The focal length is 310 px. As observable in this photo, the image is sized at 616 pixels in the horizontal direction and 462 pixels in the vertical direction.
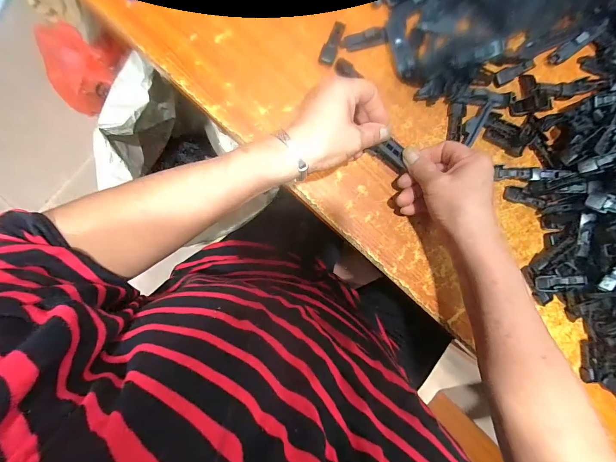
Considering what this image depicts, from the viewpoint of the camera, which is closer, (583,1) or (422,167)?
(422,167)

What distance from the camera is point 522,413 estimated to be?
24.6cm

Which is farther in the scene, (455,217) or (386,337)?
(386,337)

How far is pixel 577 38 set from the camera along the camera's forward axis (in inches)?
14.40

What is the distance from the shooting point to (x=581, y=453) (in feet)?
0.737

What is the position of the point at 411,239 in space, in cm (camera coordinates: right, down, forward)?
(12.1, 1.0, 36.1)

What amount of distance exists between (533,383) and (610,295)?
188 millimetres

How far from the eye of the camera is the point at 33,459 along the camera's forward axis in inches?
3.98

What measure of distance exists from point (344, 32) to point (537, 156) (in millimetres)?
273

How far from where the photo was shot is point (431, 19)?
353 mm

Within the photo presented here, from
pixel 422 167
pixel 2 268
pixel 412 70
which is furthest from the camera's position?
pixel 412 70

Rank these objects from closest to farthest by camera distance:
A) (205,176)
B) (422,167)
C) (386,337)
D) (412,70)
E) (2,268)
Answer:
(2,268)
(205,176)
(422,167)
(412,70)
(386,337)

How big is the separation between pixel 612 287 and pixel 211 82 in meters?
0.494

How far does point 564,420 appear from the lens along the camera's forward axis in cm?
23.3

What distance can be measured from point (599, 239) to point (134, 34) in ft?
1.818

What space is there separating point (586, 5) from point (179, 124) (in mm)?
784

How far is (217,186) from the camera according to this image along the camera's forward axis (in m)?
0.258

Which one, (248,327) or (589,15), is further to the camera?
(589,15)

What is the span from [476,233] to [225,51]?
0.323 m

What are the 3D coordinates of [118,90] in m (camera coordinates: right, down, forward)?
(-0.297, -0.220, 0.484)

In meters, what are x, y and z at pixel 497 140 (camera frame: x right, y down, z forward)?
(0.226, -0.108, 0.368)

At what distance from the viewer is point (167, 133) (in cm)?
70.1

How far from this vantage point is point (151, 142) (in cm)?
64.3
